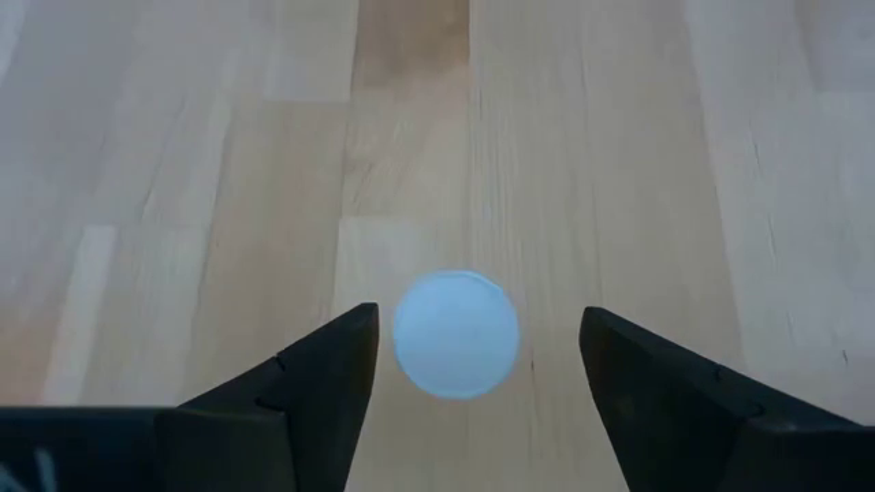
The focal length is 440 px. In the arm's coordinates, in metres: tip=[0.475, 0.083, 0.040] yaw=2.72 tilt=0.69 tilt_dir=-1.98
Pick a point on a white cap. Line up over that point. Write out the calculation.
White cap: pixel (457, 325)
Spot straight below the gripper: (482, 326)
Gap right in the picture ~ -0.006 m
Gap up in the picture ~ -0.003 m
Picture right, in the arm's axes = (cos(yaw), sin(yaw)) = (cos(2.72), sin(2.72)) = (-0.912, 0.409)
Picture up, in the arm's axes = (-sin(yaw), cos(yaw)) = (-0.409, -0.912)
Move = gap right * picture right + gap up * picture up = -0.006 * (-0.912, 0.409) + (-0.003) * (-0.409, -0.912) = (0.007, 0.000) m
New position = tip + move = (0.475, 0.083) + (0.007, 0.000) = (0.482, 0.083) m
Length of the move = sqrt(0.007**2 + 0.000**2) = 0.007 m
Lined up before the move (within 0.02 m)? 0.007 < 0.02, so yes
